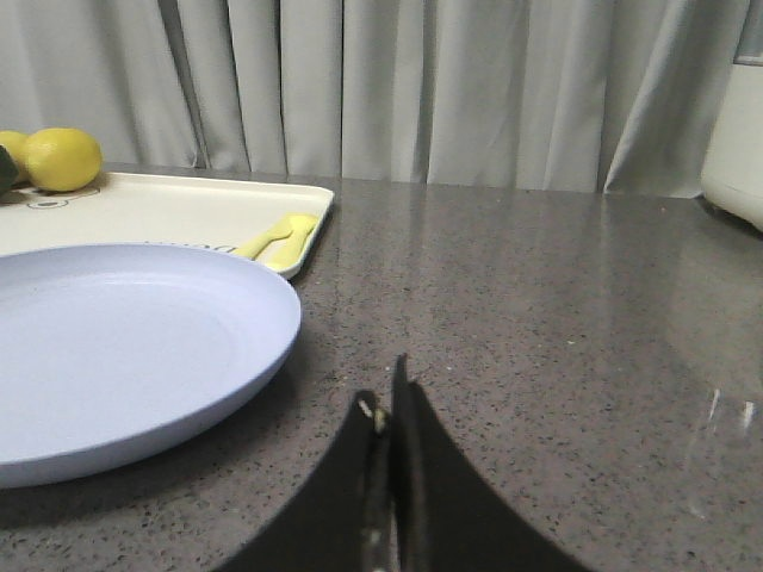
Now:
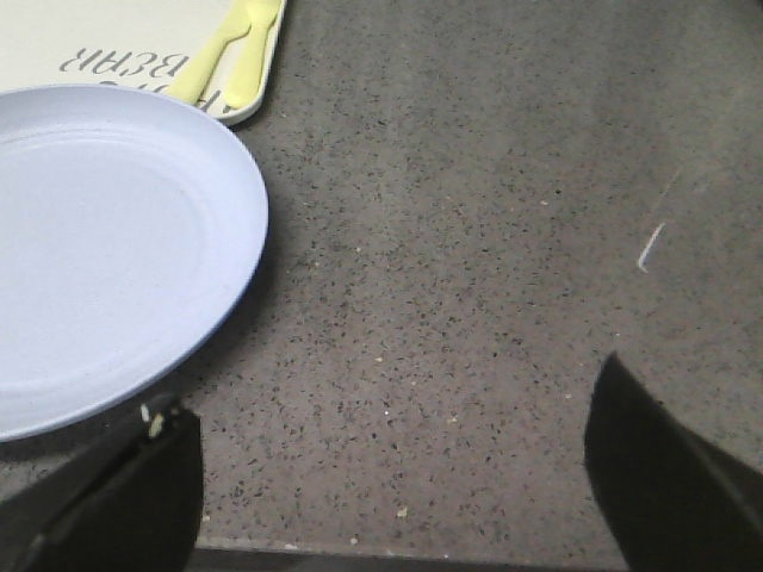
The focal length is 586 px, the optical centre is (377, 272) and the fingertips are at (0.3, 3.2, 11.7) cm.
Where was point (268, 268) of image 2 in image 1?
[296, 380]
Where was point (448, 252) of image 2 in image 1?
[479, 373]
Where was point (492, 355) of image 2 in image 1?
[539, 455]
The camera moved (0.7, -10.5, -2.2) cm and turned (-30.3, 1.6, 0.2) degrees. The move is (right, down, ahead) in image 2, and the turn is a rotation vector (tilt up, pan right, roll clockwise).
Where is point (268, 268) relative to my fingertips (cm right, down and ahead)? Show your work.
Match in image 1: (296, 380)
Lens distortion: small
With the camera's turn undone = (296, 380) rotated by (30.3, -1.6, -0.2) degrees = (275, 60)
Shift in y = 60 - 268 = -208 px
Pixels from centre = 60 - 272 = -212 px
Depth = (focal length * move down - pixels from centre * move ahead) / shift = (586 * (-10.5) - (-212) * (-2.2)) / (-208) = (-6153 - 466.4) / (-208) = -6619.4 / (-208) = 31.8 cm
Right of the camera = (x - centre x) * depth / focal length = (268 - 377) * 31.8 / 586 = -5.9 cm
Down from the camera = (y - centre y) * depth / focal length = (268 - 272) * 31.8 / 586 = -0.2 cm
Offset = (right, down, depth) - fingertips = (-5.9, -0.2, 31.8) - (0.3, 3.2, 11.7) = (-6.2, -3.4, 20.1) cm
Would the fingertips close on that exact spot? no
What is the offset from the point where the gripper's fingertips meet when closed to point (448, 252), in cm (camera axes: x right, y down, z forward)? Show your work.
Match in image 1: (479, 373)
Lens distortion: small
With the camera's turn undone = (479, 373) rotated by (30.3, -1.6, -0.2) degrees = (467, 53)
Shift in y = 53 - 252 = -199 px
Pixels from centre = 53 - 272 = -219 px
Depth = (focal length * move down - pixels from centre * move ahead) / shift = (586 * (-10.5) - (-219) * (-2.2)) / (-199) = (-6153 - 481.8) / (-199) = -6634.8 / (-199) = 33.3 cm
Right of the camera = (x - centre x) * depth / focal length = (448 - 377) * 33.3 / 586 = 4.0 cm
Down from the camera = (y - centre y) * depth / focal length = (252 - 272) * 33.3 / 586 = -1.1 cm
Offset = (right, down, depth) - fingertips = (4.0, -1.1, 33.3) - (0.3, 3.2, 11.7) = (3.7, -4.3, 21.6) cm
Would the fingertips close on that exact spot? no
